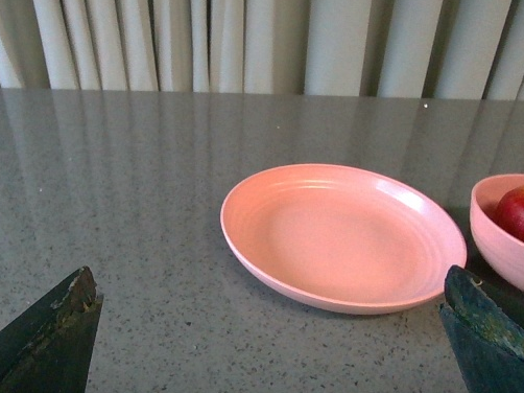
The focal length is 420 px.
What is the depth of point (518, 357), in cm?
7.5
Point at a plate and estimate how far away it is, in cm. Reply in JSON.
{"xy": [342, 236], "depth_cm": 36.8}
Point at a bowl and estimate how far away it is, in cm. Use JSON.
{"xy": [514, 253], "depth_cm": 28.2}
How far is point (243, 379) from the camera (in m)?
0.247
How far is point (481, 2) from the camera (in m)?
0.642
